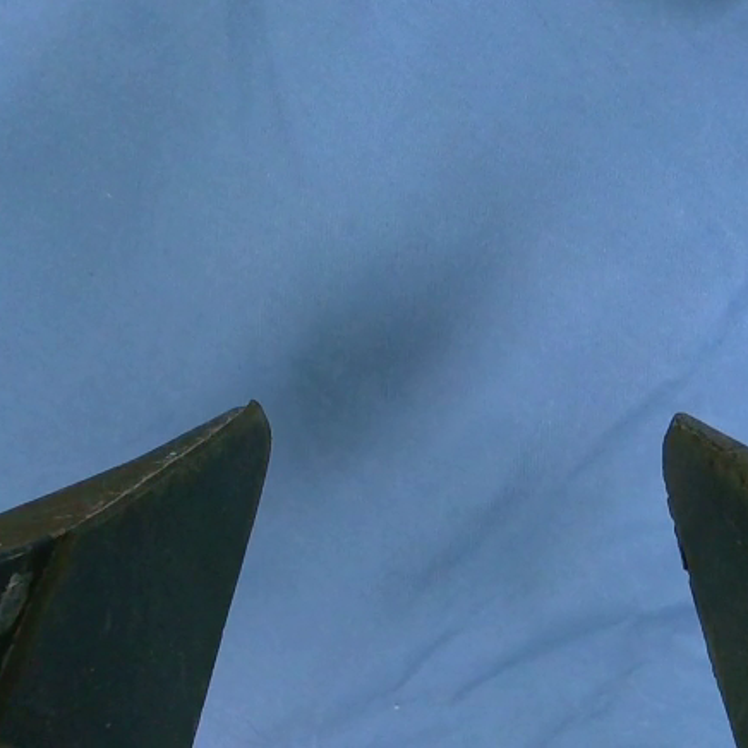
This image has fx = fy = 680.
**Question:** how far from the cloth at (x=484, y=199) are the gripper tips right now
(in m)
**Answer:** Something like 0.120 m.

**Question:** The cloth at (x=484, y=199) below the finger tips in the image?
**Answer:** No.

